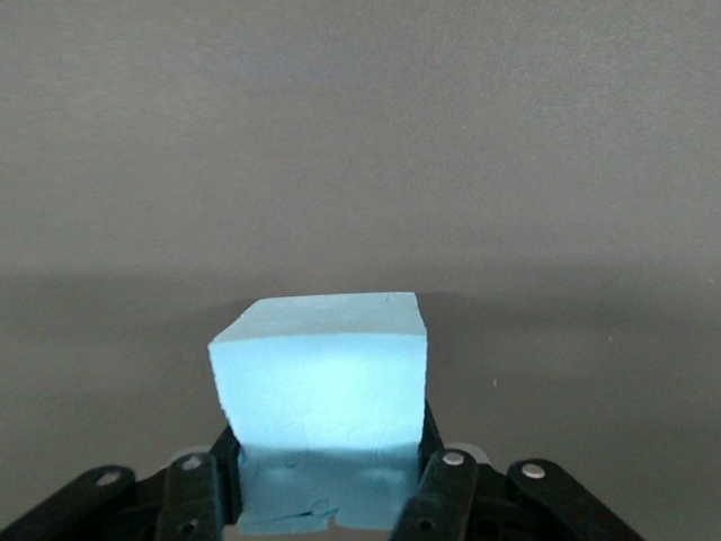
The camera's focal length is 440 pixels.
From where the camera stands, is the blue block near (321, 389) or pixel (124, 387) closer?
The blue block near (321, 389).
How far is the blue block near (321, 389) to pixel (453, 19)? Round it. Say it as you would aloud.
Six inches.
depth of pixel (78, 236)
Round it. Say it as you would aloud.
Eight inches.
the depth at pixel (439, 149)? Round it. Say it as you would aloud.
Eight inches.
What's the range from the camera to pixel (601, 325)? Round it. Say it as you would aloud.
Eight inches.
